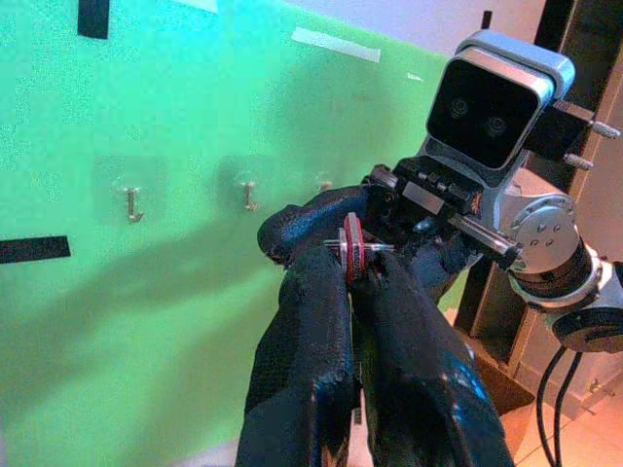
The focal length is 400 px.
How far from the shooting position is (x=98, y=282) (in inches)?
12.69

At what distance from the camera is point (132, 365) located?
0.366 metres

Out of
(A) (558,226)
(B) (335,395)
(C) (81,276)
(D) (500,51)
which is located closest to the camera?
(B) (335,395)

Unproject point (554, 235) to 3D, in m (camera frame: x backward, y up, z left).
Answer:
(-0.264, -0.002, -0.160)

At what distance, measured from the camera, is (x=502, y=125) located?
0.155 metres

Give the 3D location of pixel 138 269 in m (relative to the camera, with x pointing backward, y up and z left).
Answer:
(-0.338, -0.030, 0.150)

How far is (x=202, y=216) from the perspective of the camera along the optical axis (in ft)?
1.167

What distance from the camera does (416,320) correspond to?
2.68 inches

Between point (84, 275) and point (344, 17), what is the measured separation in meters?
0.324

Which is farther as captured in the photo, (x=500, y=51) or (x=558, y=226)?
(x=558, y=226)

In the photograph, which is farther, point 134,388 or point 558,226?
point 134,388

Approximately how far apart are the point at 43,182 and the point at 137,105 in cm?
8.5

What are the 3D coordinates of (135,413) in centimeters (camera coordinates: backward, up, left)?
(-38.3, -17.4, 17.4)

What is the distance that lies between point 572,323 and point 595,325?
0.048ft

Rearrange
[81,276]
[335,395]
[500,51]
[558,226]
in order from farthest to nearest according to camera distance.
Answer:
[81,276]
[558,226]
[500,51]
[335,395]

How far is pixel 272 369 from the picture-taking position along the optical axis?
0.211 feet

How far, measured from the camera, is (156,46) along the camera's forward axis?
0.290 m

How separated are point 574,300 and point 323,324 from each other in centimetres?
29.6

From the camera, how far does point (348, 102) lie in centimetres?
40.7

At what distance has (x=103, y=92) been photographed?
0.280m

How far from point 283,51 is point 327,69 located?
5.0 centimetres

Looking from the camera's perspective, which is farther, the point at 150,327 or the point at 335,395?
the point at 150,327

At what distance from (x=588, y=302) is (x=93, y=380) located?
41.0 cm
